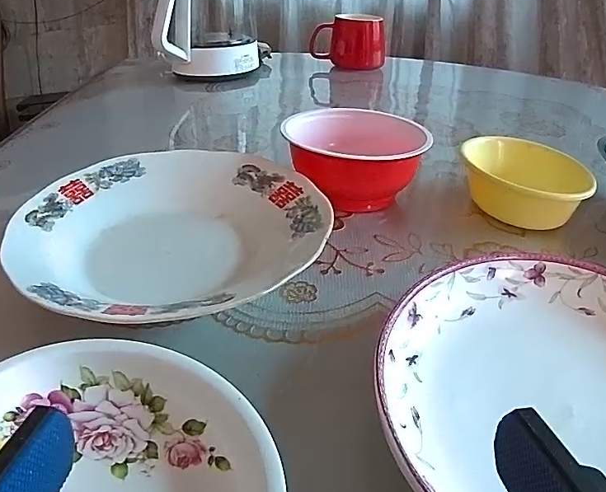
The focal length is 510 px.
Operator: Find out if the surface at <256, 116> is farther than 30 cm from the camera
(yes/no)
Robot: yes
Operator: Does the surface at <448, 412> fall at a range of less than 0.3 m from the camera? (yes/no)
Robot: yes
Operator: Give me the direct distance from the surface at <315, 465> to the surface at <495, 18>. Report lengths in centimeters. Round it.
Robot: 191 cm
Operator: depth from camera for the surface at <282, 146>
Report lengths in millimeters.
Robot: 486 mm
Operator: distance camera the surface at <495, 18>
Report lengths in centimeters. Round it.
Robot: 168 cm
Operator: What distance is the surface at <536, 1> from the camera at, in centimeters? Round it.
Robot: 159 cm
